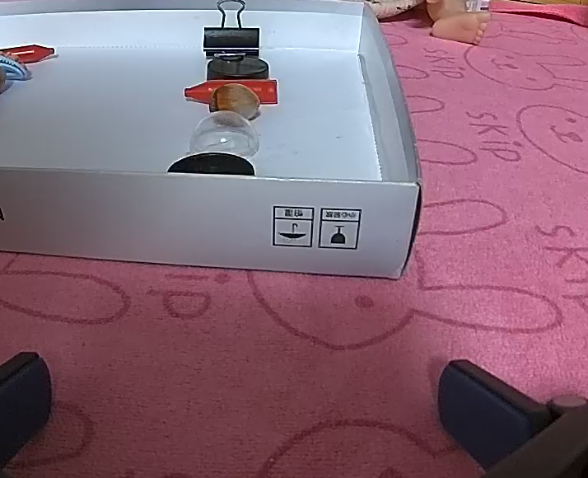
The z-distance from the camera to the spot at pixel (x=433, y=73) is 37 centimetres.
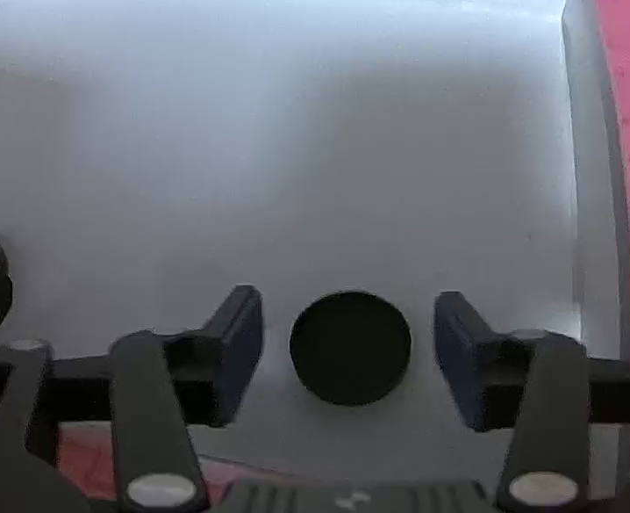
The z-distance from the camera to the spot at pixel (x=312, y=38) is 26 centimetres.
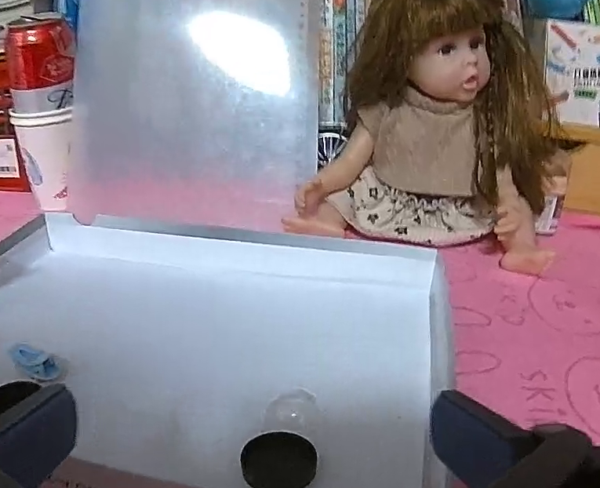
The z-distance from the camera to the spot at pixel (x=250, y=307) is 37 centimetres.
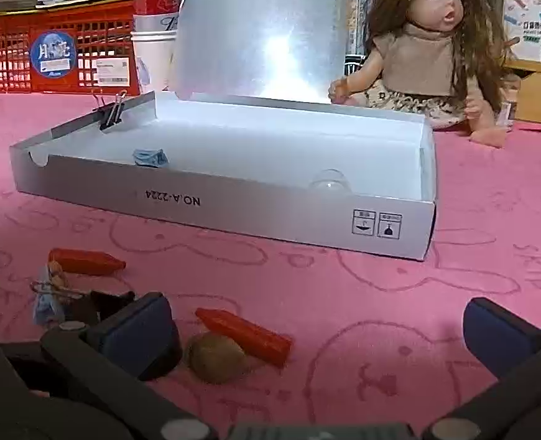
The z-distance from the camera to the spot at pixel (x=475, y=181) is 37 centimetres.
